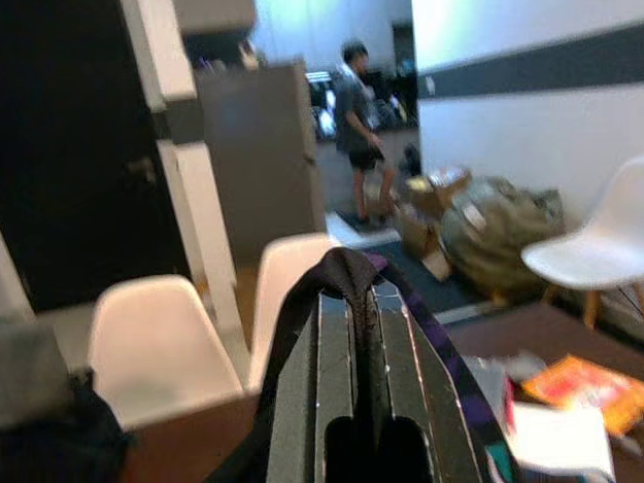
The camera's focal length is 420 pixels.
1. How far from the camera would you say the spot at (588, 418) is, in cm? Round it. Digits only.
55
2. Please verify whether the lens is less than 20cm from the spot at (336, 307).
yep
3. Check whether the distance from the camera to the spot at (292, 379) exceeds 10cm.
nope
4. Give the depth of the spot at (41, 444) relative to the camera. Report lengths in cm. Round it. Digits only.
49
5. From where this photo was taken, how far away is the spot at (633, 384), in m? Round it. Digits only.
0.59
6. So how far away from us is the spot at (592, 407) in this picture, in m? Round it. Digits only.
0.57
